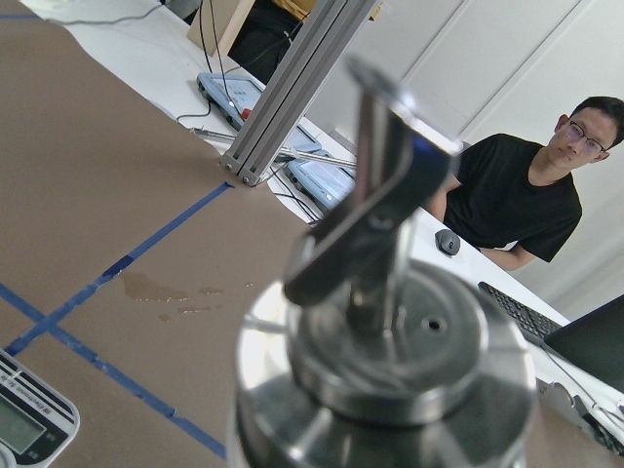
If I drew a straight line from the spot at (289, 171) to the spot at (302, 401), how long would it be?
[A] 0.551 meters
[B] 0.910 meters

B

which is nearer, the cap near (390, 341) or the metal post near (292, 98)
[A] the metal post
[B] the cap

B

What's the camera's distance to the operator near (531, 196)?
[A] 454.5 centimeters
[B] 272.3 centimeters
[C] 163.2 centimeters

C

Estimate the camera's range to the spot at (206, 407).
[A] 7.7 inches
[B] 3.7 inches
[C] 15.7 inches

C

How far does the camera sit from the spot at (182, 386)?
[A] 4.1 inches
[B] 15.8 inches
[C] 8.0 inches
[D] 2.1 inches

B

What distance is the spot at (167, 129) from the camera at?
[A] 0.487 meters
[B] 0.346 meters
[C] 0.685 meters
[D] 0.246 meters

C

